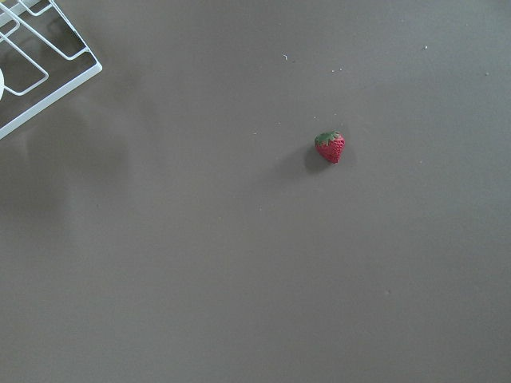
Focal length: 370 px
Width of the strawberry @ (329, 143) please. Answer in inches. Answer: Around 1.3 inches
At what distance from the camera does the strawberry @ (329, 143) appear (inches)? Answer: Around 16.1 inches
